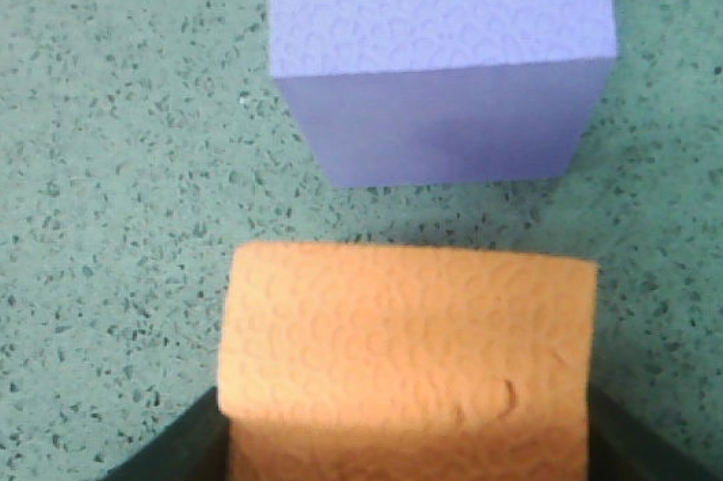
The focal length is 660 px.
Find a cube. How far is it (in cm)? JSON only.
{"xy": [413, 81], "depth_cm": 12.0}
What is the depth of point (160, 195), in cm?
18.1
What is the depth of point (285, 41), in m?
0.120
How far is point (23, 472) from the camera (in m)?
0.169
